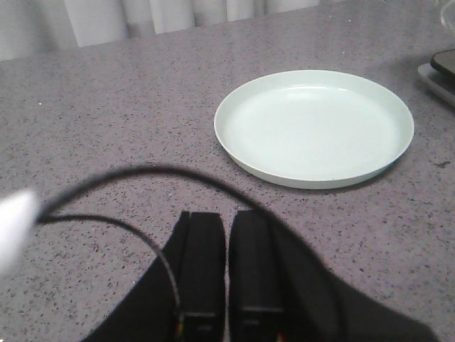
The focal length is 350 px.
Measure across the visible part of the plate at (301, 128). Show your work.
Actual size: about 17.7 cm
Opposite edges: (215, 129), (413, 129)
Size in the image = 413 - 215 = 198 px
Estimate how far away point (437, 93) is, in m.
0.365
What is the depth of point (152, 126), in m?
0.384
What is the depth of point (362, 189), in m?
0.285
